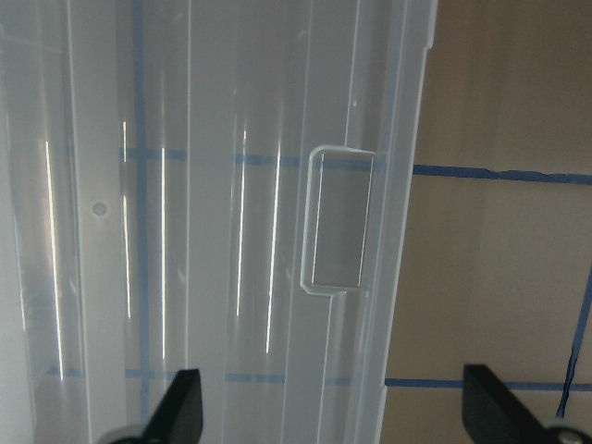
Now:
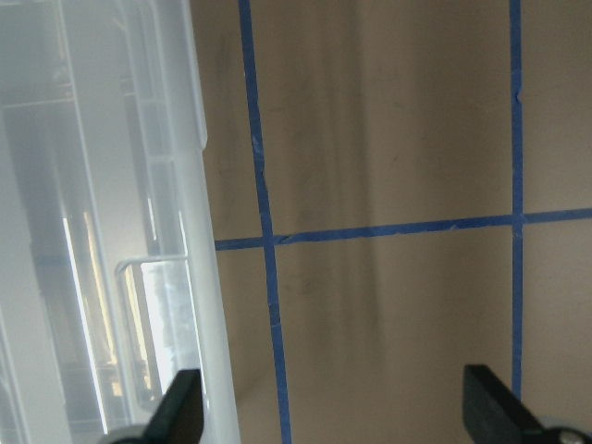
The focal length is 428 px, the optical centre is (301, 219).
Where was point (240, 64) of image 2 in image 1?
out of view
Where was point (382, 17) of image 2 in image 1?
out of view
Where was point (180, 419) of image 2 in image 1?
on the gripper
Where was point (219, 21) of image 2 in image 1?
out of view
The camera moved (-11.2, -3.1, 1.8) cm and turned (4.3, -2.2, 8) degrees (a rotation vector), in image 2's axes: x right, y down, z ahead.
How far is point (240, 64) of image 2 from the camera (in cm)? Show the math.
Match in image 1: out of view, so can't triangulate
Estimated depth ≈ 37.6 cm
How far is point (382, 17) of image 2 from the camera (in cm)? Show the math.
Match in image 1: out of view, so can't triangulate
Estimated depth ≈ 37.2 cm
